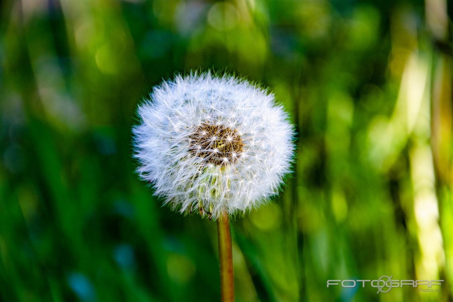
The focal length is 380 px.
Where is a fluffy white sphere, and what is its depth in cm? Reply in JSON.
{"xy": [213, 144], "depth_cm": 10.3}
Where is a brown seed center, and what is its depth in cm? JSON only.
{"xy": [216, 144], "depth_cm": 10.2}
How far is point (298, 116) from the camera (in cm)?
14.3
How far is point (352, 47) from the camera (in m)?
0.148
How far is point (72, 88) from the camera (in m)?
0.147
